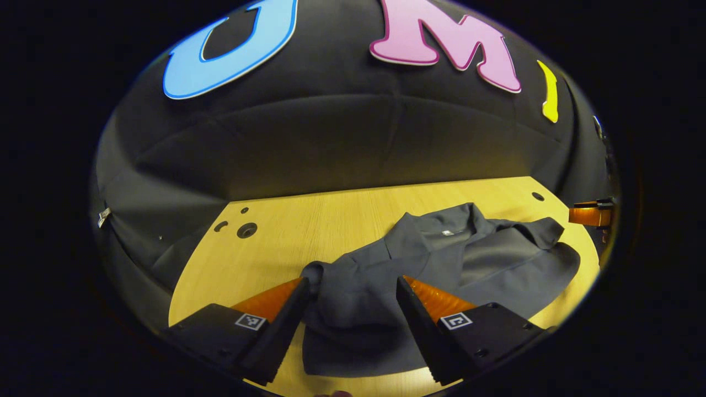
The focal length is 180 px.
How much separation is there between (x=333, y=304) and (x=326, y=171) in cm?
28.2

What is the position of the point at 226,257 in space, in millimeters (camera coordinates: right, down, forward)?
(-256, 126, 280)

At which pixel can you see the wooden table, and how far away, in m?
(309, 220), 0.349 m

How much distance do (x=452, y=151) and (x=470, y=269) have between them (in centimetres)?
27.4

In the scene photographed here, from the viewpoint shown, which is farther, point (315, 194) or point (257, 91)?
point (315, 194)

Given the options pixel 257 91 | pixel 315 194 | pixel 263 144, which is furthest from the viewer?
pixel 315 194

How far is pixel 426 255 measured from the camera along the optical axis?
23.5 cm

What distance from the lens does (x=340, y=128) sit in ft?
0.909

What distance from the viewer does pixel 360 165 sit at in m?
0.352

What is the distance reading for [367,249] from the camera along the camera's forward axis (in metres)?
0.266

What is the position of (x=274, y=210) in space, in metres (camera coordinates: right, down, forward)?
(-0.181, 0.019, 0.385)

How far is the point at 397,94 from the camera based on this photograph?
0.228 metres

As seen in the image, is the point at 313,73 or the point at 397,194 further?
the point at 397,194

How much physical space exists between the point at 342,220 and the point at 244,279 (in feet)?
0.747

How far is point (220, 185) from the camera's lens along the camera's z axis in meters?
0.353

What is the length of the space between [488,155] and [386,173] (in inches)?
10.93

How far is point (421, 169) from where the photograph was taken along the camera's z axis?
37.1cm

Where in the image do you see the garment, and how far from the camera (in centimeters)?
(441,264), 21.8 centimeters

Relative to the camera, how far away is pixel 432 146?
1.038ft
